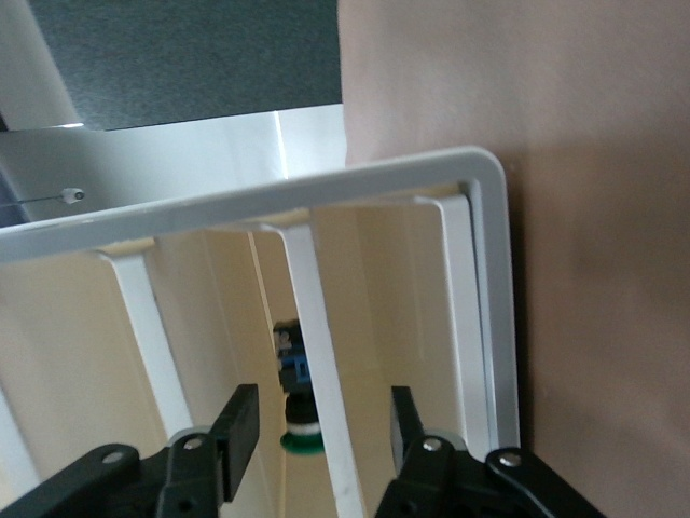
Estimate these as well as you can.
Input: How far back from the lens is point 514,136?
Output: 0.175 meters
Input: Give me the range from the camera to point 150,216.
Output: 0.153 meters
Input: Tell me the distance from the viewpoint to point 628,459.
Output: 0.137 meters
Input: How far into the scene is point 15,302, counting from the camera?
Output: 0.171 meters
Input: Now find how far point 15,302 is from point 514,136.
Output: 0.219 meters
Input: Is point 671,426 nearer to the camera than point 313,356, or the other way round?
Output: point 671,426
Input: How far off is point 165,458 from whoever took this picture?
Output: 0.116 meters
